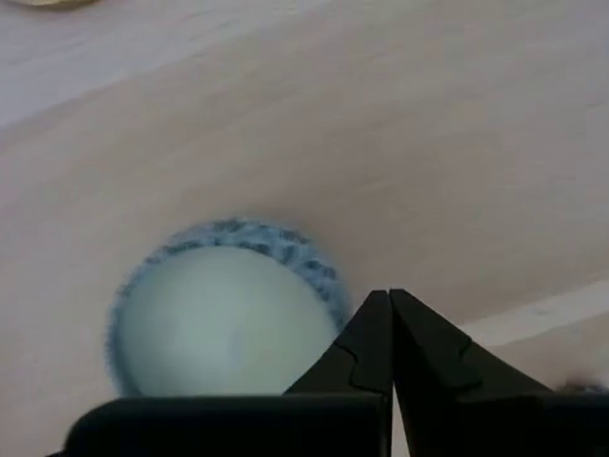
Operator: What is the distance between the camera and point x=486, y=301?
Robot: roughly 277 millimetres
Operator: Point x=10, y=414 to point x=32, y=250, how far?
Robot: roughly 62 millimetres
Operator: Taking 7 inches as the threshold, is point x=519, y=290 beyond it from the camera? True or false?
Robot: true
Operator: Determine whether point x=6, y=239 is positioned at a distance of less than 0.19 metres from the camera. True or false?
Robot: true
